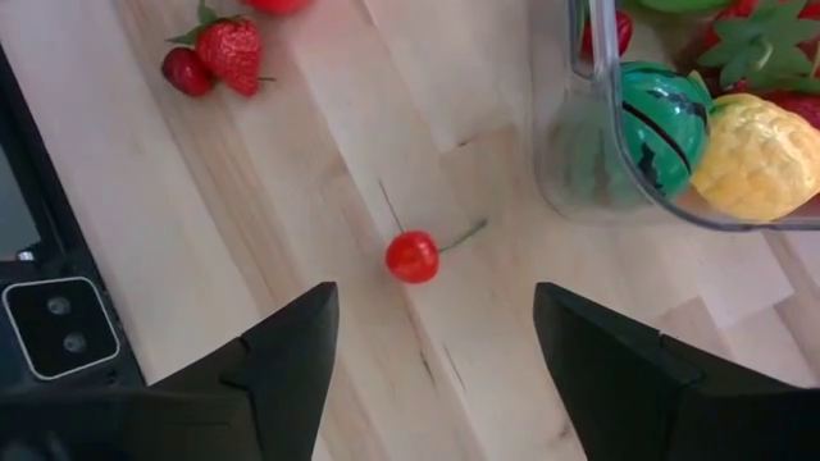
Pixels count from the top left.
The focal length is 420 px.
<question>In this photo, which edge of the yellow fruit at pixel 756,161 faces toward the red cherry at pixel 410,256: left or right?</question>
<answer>Left.</answer>
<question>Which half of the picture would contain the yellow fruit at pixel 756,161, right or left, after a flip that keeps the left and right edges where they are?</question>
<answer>Right.</answer>
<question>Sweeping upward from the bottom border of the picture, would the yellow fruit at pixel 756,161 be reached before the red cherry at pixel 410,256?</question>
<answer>No.</answer>
